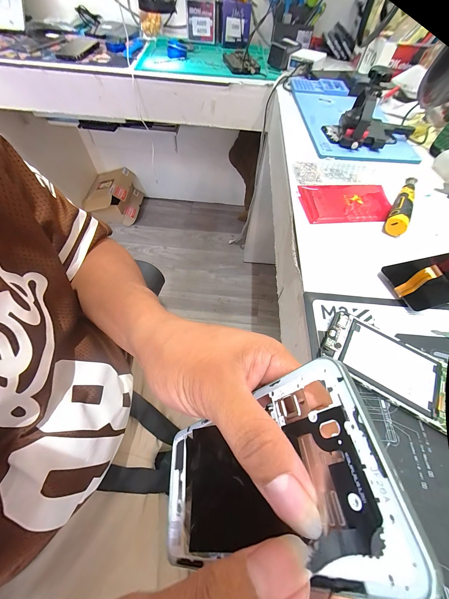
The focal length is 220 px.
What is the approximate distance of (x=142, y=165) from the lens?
1.241 meters

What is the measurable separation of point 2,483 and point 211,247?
1.292 metres

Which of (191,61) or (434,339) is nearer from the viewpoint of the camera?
(434,339)

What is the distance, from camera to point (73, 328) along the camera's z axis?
0.834ft

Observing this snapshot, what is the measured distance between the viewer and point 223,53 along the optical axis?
67.6 cm

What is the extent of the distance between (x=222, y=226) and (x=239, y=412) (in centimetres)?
144.8

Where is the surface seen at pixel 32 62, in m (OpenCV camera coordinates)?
(-0.526, -0.649, 0.612)

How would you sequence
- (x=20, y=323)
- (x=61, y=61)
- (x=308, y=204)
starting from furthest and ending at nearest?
1. (x=61, y=61)
2. (x=308, y=204)
3. (x=20, y=323)

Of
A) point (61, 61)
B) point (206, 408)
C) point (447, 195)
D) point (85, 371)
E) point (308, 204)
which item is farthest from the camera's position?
point (61, 61)

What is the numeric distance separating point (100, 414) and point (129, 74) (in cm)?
83.1

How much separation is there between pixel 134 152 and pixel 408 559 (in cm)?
149.1

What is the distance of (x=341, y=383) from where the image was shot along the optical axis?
0.100m

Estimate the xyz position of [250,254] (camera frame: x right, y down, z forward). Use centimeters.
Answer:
(15.2, -26.0, 130.5)

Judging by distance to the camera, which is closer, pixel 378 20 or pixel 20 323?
pixel 20 323

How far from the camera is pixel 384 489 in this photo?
0.247ft

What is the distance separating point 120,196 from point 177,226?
35.5 centimetres

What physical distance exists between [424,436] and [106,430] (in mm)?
326

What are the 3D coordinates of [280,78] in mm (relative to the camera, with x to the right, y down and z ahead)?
(167, -653, 661)

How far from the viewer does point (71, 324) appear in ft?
0.818

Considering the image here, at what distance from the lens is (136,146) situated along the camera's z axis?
3.725ft

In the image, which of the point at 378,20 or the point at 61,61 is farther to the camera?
the point at 378,20

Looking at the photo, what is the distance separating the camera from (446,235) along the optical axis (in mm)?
362

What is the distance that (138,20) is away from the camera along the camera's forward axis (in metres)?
0.721
